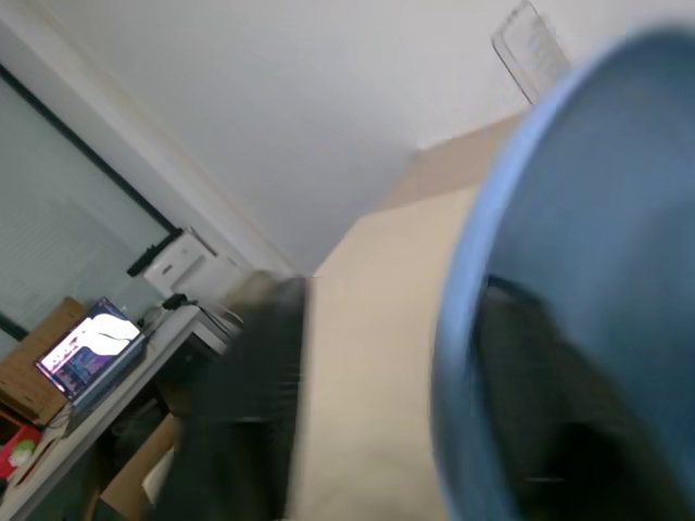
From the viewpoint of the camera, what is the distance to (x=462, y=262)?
8.3 cm

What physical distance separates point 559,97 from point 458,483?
0.081 m

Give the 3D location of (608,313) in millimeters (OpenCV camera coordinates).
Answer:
(82, 17, 130)

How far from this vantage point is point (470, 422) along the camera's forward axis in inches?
3.09

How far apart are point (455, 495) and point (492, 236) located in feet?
0.161

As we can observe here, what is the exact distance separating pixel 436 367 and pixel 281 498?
3.6cm

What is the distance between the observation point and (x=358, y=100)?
881mm

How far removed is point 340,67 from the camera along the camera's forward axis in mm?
846

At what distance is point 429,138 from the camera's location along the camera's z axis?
86.2 cm

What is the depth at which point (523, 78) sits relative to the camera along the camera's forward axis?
60.9 centimetres

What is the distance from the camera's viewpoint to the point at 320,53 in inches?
33.29

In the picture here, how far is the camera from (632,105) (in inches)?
4.71

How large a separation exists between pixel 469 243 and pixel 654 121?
0.088 metres

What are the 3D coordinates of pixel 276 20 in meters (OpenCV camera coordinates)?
(-0.130, -0.473, 0.841)

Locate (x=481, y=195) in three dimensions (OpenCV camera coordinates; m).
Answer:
(0.028, -0.013, 0.086)

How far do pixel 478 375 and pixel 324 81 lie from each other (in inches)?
35.74

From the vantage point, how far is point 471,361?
0.259 feet
